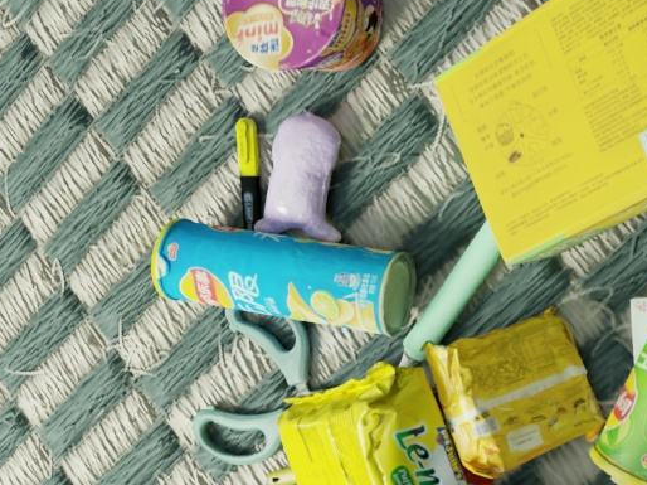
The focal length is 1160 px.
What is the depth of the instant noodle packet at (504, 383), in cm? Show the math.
Edge pixels: (445, 418), (585, 367)
Actual span across the line of sight: about 11.1 cm
Span in the image = sqrt((585 - 445)^2 + (418 - 367)^2) = 149 px
Distance = focal length * actual span / span in the image = 1160 * 11.1 / 149 = 86.4 cm
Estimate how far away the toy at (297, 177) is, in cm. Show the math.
Edge pixels: (308, 112), (308, 236)
Actual span across the line of sight: about 10.4 cm
Span in the image = 236 - 112 = 124 px
Distance = focal length * actual span / span in the image = 1160 * 10.4 / 124 = 97.3 cm
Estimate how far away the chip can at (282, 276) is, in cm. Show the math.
Edge pixels: (150, 258), (413, 298)
Actual span across the line of sight: about 21.9 cm
Span in the image = sqrt((413 - 150)^2 + (298 - 258)^2) = 266 px
Distance = focal length * actual span / span in the image = 1160 * 21.9 / 266 = 95.5 cm
